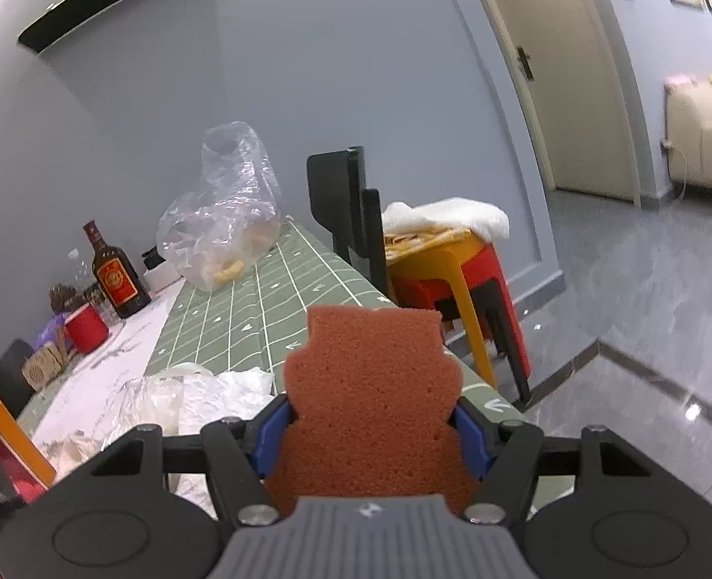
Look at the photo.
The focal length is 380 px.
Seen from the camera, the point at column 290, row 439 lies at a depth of 0.114 m.
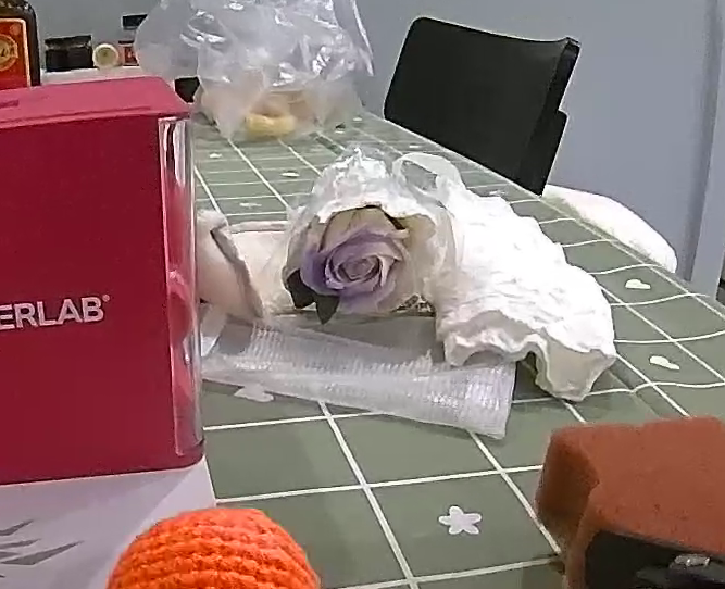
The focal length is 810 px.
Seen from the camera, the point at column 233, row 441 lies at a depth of 0.272 m.
